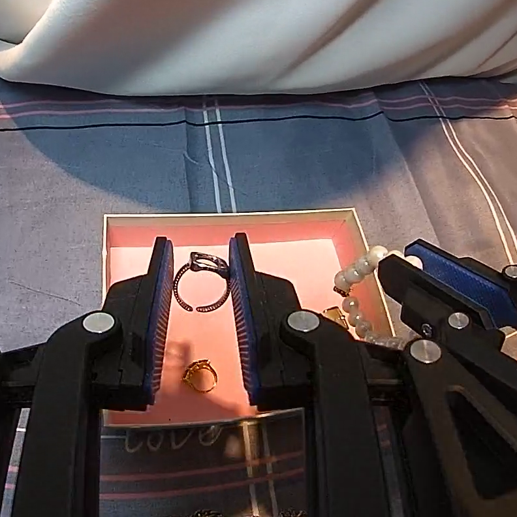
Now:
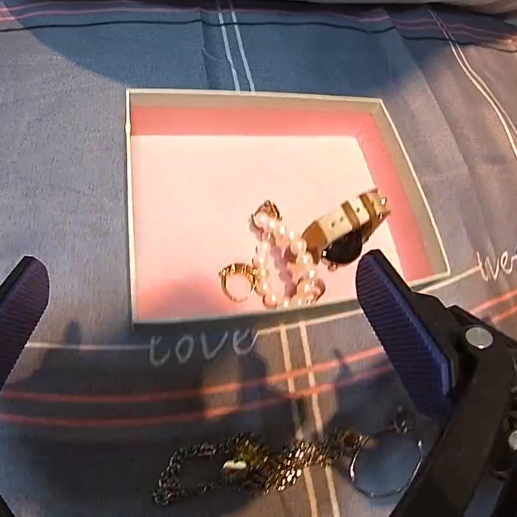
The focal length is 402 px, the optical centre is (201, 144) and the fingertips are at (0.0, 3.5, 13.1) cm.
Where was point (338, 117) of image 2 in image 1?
[310, 224]
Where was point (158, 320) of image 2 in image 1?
[125, 425]
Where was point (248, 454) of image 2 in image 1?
out of view
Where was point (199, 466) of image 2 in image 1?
out of view
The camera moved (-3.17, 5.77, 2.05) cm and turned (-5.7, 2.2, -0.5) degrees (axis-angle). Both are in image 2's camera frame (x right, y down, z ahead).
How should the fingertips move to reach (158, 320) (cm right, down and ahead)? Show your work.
Match in image 1: (125, 425)
Lens distortion: too large to triangulate
Depth ≈ 18.0 cm
Right of the camera ≈ -2.1 cm
Down from the camera ≈ 8.5 cm
Offset = (right, down, depth) - fingertips = (-2.1, 8.5, 18.0) - (0.0, 3.5, 13.1) = (-2.1, 5.0, 4.9) cm
Would the fingertips close on that exact spot? no
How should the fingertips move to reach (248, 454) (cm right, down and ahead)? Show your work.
Match in image 1: out of view, so can't triangulate
Depth ≈ 17.8 cm
Right of the camera ≈ 2.7 cm
Down from the camera ≈ 17.7 cm
Offset = (right, down, depth) - fingertips = (2.7, 17.7, 17.8) - (0.0, 3.5, 13.1) = (2.7, 14.2, 4.7) cm
Would the fingertips close on that exact spot? no
